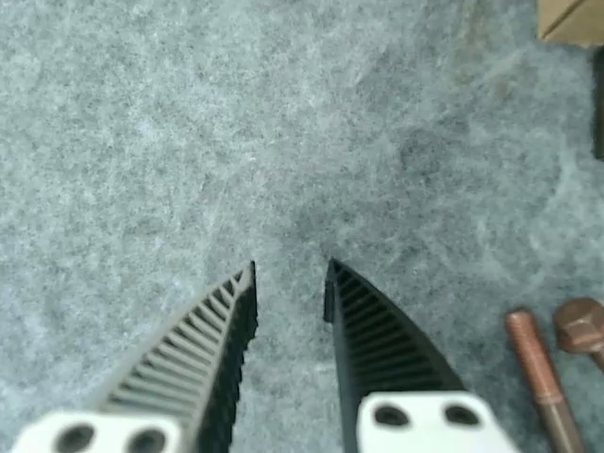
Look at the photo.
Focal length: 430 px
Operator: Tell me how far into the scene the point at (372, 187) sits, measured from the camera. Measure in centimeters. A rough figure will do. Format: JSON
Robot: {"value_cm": 14}
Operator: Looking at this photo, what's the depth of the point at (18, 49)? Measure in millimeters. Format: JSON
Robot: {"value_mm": 156}
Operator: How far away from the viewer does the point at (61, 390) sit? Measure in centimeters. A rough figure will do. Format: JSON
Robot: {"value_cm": 15}
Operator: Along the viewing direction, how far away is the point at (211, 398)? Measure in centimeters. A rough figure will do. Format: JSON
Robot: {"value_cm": 8}
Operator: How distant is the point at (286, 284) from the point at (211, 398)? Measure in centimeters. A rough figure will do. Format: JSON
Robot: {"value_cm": 6}
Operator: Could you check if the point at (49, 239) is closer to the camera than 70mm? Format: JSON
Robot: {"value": false}
